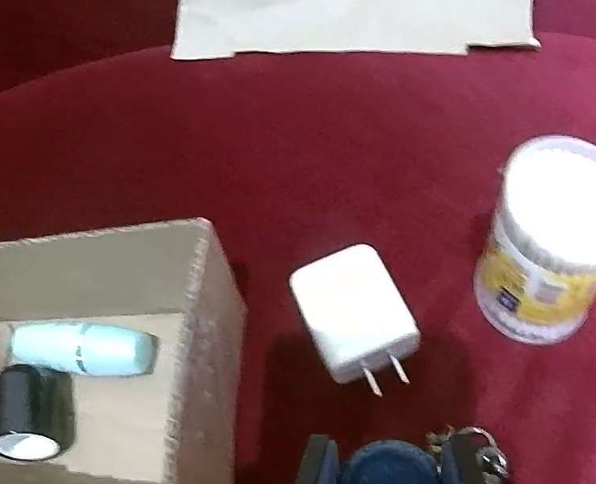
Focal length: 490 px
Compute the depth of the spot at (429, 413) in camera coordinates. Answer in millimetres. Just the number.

196

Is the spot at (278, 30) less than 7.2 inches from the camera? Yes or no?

no

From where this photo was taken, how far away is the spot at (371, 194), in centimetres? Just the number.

27.3

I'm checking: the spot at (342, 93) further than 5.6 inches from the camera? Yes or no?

yes

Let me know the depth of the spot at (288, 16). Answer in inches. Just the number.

15.1

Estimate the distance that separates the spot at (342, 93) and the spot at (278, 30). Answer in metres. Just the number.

0.102

